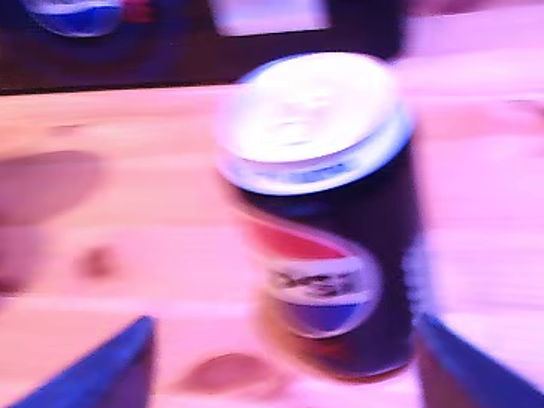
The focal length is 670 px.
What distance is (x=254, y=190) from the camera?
0.658ft

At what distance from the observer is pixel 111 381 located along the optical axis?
0.103 m

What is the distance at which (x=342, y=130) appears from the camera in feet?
0.644

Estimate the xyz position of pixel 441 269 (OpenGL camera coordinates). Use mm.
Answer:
(73, -28, -292)

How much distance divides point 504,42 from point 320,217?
0.252 m

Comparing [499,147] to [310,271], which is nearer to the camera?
[310,271]

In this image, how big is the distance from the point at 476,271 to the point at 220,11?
0.720ft

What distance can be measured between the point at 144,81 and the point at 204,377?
0.240 m

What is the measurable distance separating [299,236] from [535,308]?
0.117 m

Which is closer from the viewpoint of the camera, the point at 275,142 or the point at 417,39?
the point at 275,142

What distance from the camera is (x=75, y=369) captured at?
105 mm

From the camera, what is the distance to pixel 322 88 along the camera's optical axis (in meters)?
0.213

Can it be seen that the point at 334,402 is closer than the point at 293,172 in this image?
No

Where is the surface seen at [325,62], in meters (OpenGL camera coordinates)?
(0.018, 0.047, -0.222)

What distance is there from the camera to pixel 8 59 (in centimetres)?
48.0

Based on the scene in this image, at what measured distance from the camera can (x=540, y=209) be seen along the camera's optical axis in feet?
0.988

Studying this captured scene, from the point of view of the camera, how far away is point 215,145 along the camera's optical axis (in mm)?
398
